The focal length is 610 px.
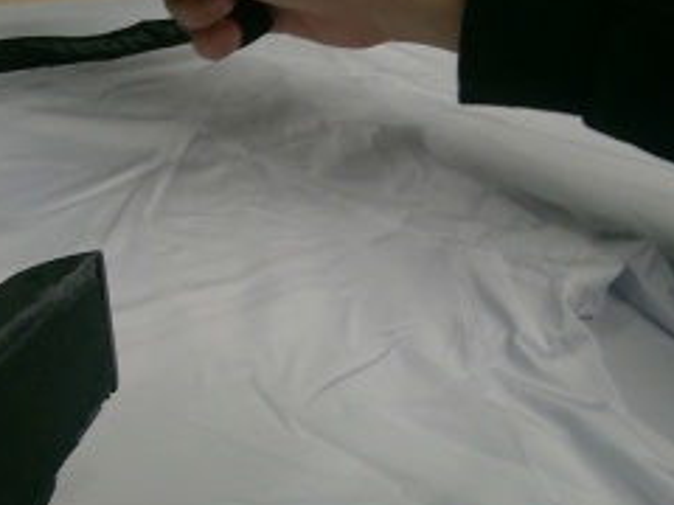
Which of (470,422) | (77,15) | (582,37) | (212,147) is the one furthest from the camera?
(77,15)

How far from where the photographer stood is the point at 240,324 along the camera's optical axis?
8.55 inches

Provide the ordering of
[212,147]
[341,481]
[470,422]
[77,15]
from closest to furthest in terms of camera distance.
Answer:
1. [341,481]
2. [470,422]
3. [212,147]
4. [77,15]

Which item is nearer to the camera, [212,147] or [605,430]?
[605,430]

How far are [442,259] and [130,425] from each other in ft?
0.451

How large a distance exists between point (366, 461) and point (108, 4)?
0.372 meters

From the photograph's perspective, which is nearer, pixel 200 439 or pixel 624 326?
pixel 200 439

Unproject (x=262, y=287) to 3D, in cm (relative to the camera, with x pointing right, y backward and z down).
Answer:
(-2.8, -23.2, 1.3)

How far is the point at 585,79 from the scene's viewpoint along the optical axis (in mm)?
250

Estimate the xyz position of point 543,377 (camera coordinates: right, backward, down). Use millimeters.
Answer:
(74, -216, 44)

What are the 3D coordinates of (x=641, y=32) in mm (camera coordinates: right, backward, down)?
(120, -232, -87)

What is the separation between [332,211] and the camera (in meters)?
0.276

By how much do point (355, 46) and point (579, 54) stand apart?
0.323ft

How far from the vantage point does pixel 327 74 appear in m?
0.389

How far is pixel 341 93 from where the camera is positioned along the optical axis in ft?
1.215

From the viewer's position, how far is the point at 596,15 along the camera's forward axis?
238 millimetres

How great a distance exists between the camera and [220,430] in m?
0.184

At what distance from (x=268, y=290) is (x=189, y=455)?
73 millimetres

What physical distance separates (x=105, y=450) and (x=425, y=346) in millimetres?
111

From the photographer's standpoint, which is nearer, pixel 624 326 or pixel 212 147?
pixel 624 326

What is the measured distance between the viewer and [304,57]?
0.403 m

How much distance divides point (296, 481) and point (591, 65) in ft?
0.647

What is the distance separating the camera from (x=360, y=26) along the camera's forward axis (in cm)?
26.7
